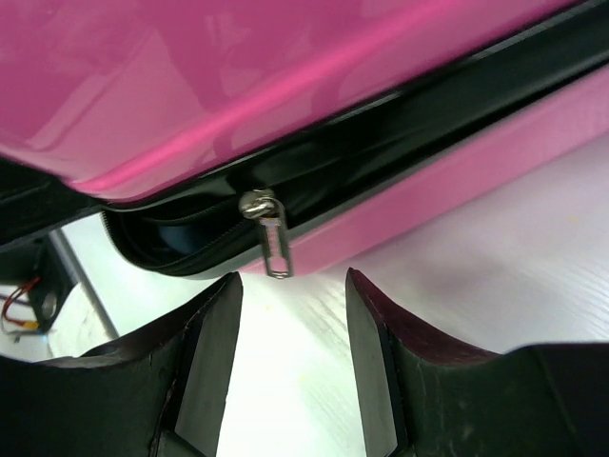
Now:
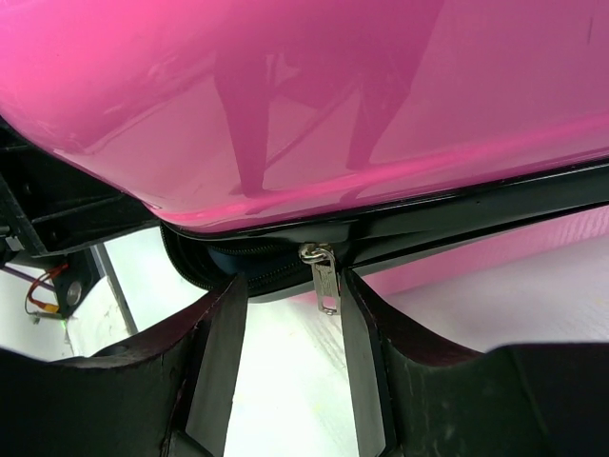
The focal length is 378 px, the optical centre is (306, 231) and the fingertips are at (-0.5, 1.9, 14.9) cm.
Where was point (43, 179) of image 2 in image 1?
out of view
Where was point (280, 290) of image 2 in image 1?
[228, 260]
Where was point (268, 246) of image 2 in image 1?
[209, 204]
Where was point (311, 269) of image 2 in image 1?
[256, 226]
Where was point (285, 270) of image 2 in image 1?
[231, 234]
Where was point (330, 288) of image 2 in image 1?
[280, 247]
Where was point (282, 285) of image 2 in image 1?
[229, 253]
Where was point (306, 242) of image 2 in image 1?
[248, 189]
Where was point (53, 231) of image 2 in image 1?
out of view
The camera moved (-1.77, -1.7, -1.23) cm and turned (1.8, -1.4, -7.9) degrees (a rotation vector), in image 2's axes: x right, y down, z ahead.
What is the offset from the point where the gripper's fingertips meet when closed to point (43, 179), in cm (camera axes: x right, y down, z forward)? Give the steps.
Same point in image 1: out of view, so can't triangulate
Estimated depth ≈ 20.0 cm
Right of the camera ≈ -14.1 cm
Down from the camera ≈ -2.8 cm
Offset = (right, down, depth) - fingertips = (-14.1, -2.8, 20.0) - (-0.5, 1.9, 14.9) = (-13.6, -4.7, 5.1) cm
If I closed now, would that point be between the fingertips? no
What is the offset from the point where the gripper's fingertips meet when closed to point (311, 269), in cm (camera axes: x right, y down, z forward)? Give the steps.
Same point in image 1: (256, 226)
Lens distortion: small
With the camera's turn undone = (256, 226) rotated by (-1.8, 1.4, 7.9) degrees = (266, 232)
Parallax in x = 266 - 311 = -45 px
Pixels from centre = 266 - 306 = -40 px
Depth = (focal length · move right - pixels from centre · move ahead) / parallax = (378 · (-1.77) - (-40) · (-1.23)) / (-45) = (-669.06 - 49.2) / (-45) = -718.26 / (-45) = 16.0 cm
Right of the camera = (x - centre x) · depth / focal length = (311 - 306) · 16.0 / 378 = 0.2 cm
Down from the camera = (y - centre y) · depth / focal length = (269 - 231) · 16.0 / 378 = 1.6 cm
Offset = (right, down, depth) - fingertips = (0.2, 1.6, 16.0) - (-0.5, 1.9, 14.9) = (0.7, -0.3, 1.1) cm
If I closed now, would that point be between the fingertips? maybe
